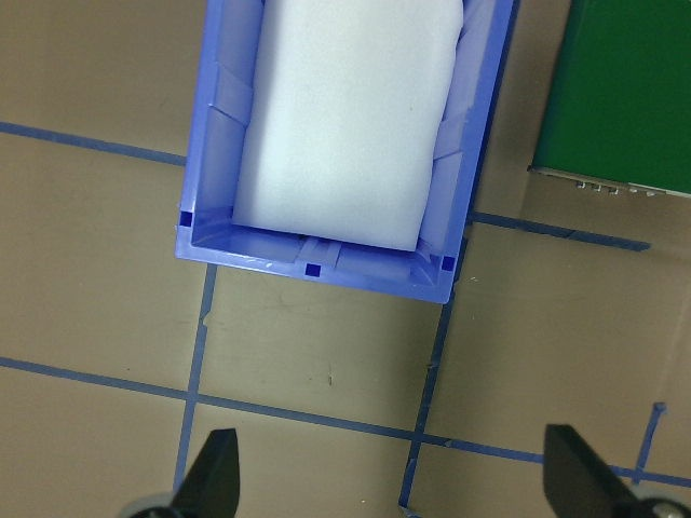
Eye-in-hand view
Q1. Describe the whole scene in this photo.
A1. A blue plastic bin with a white padded sheet inside sits on a tan surface marked with a grid of blue tape lines. Part of a green object shows at the upper right, and two dark gripper fingers reach in from the bottom edge.

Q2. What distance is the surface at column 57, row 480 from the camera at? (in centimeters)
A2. 53.4 cm

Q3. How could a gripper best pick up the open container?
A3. Grip it by its rim.

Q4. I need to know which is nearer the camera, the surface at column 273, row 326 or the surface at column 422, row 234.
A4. the surface at column 422, row 234

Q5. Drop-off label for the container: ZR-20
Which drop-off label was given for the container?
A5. ZR-20

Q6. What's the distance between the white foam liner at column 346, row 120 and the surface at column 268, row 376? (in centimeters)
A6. 26.5 cm

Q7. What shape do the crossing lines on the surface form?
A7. They form a grid of four-sided cells.

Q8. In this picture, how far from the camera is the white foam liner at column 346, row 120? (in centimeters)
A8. 44.1 cm

